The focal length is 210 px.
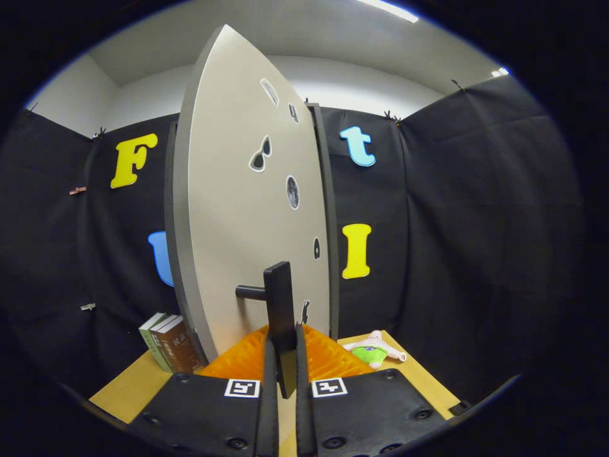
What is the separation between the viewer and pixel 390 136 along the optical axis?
48.56 inches

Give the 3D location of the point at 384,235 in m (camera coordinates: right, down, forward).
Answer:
(0.507, 0.044, 1.246)

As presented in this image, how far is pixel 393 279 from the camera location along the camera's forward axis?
1279mm

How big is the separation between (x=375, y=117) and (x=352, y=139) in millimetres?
342

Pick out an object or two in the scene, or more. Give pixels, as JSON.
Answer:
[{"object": "wooden table", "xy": [130, 387]}, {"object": "cabinet door", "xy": [244, 209]}, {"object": "small plush toy", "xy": [375, 351]}]

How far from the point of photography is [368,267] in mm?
1247

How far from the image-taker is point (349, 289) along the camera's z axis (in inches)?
49.02

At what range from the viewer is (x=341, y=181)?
1.180 metres

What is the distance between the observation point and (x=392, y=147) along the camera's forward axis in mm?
1236

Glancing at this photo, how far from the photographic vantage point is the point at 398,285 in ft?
4.223

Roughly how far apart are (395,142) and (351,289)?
46.41 inches

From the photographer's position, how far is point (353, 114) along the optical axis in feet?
3.885

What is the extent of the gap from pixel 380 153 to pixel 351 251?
29.53 inches

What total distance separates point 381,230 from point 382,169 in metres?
0.441

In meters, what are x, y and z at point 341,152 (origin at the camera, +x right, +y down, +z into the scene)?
(0.230, -0.530, 1.170)
